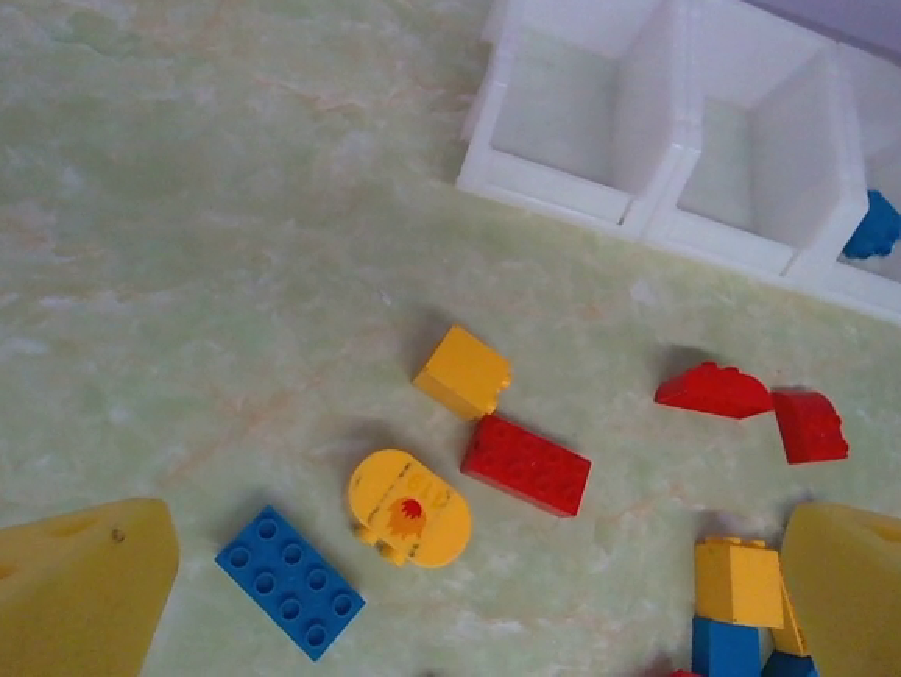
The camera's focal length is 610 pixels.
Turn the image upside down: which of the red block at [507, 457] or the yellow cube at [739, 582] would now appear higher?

the yellow cube

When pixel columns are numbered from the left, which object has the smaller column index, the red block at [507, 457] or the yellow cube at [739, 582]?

the red block

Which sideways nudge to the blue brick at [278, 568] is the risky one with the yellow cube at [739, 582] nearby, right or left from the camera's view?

right

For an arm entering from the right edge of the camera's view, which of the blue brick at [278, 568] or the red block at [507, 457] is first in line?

the red block

